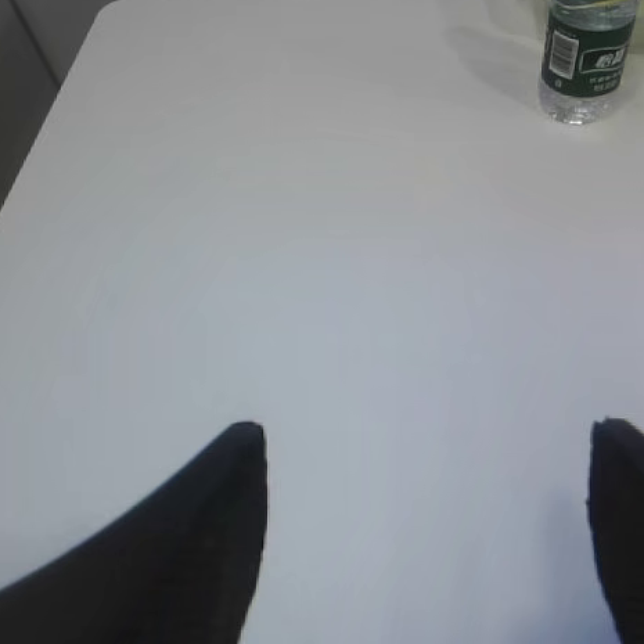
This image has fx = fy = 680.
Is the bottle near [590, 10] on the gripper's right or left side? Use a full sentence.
To grasp the bottle near [590, 10], the jaws have to slide right.
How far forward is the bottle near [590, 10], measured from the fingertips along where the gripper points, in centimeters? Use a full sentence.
Along the gripper's pointing direction, the bottle near [590, 10] lies ahead of the fingertips by 39.1 centimeters.
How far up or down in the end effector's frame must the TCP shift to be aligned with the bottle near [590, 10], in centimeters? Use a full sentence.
The gripper's vertical error to the bottle near [590, 10], expressed in its own frame, is 8.2 centimeters up.
